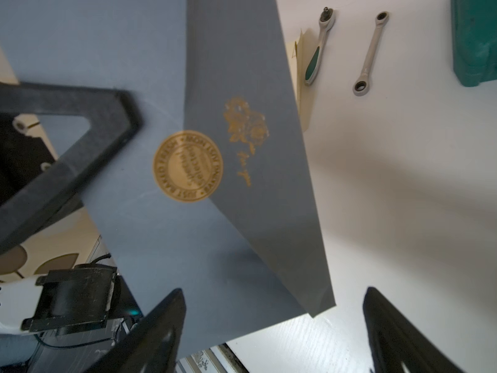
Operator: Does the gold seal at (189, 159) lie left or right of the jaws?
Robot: With the gripper as reference, the gold seal at (189, 159) sits to the left.
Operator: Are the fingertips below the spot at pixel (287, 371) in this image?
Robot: No.
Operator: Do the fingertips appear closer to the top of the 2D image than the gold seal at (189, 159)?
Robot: No.
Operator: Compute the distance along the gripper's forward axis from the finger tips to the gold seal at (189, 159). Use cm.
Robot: The remaining forward travel before the fingers are even with the gold seal at (189, 159) is 2.0 centimeters.
